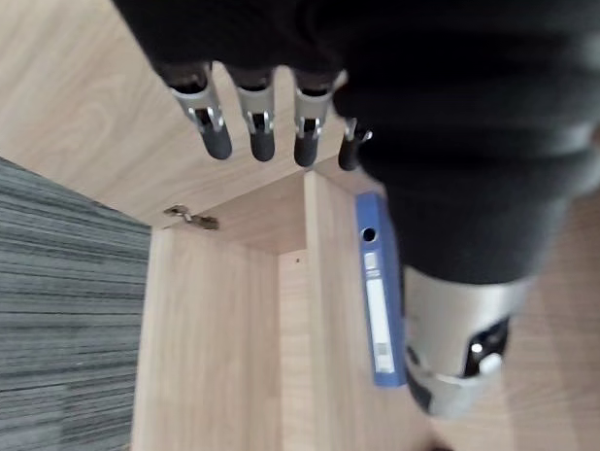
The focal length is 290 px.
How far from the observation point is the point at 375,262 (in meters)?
0.449

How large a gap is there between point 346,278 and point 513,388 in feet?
1.135

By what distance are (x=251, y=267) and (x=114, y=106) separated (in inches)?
20.73

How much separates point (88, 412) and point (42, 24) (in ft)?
1.900

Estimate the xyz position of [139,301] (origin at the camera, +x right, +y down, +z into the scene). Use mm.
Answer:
(-333, 158, 613)

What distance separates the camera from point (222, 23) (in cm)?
5.8

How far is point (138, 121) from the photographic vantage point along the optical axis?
34.0 cm

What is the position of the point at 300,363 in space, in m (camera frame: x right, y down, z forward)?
(0.002, 0.353, 0.747)

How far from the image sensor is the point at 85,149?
404 millimetres

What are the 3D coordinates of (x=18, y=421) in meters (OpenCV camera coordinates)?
(-0.431, 0.300, 0.440)

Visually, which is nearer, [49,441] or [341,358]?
[341,358]

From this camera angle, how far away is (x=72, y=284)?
535mm

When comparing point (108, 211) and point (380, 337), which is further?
point (108, 211)

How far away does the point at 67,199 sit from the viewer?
0.559 metres

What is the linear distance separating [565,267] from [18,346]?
2.861ft

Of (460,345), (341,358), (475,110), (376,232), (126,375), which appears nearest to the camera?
(475,110)

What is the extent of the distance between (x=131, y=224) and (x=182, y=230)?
103 millimetres

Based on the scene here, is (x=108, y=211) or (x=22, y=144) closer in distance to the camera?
(x=22, y=144)

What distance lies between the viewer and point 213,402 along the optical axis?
24.66 inches

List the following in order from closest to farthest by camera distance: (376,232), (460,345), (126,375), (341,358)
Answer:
1. (460,345)
2. (341,358)
3. (376,232)
4. (126,375)

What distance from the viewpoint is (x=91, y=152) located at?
0.407 metres

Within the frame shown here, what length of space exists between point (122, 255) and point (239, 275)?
0.260 meters

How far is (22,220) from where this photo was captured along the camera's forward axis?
1.649 ft
